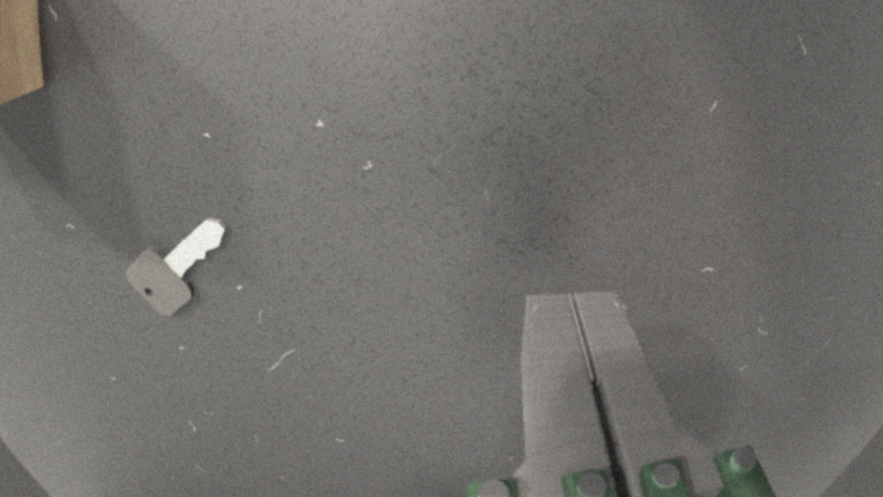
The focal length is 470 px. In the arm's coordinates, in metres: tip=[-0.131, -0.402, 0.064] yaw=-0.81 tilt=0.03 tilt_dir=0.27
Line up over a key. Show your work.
Key: at (172, 269)
Going straight down, the gripper lands at: (550, 271)
Offset right in the picture ≈ -0.122 m
Offset up in the picture ≈ 0.001 m
Picture right, in the arm's axes = (cos(yaw), sin(yaw)) = (cos(-0.81), sin(-0.81)) = (0.689, -0.724)
Picture up, in the arm's axes = (-sin(yaw), cos(yaw)) = (0.724, 0.689)
Move = offset right × picture right + offset up × picture up = -0.122 × (0.689, -0.724) + 0.001 × (0.724, 0.689) = (-0.083, 0.089) m
Goal = tip + move = (-0.131, -0.402) + (-0.083, 0.089) = (-0.214, -0.313) m
Length of the move = √((-0.083)² + 0.089²) = 0.122 m
Lined up before the move (within 0.02 m)? 0.122 ≥ 0.02, so no
